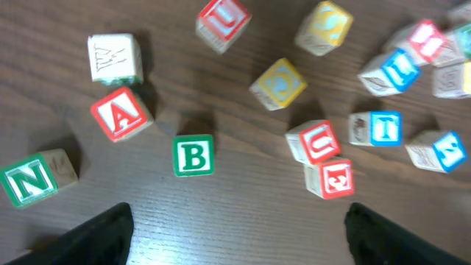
how far is the red-faced cube @ (123, 117) off the gripper centerline, left or right? No need to be exact.
=> 8 cm left.
If you want to line up with the block @ (280, 84), is it a left or a right move?
=> Right.
The block @ (280, 84) - up or down from the gripper axis in the wrist image?
=> Up.
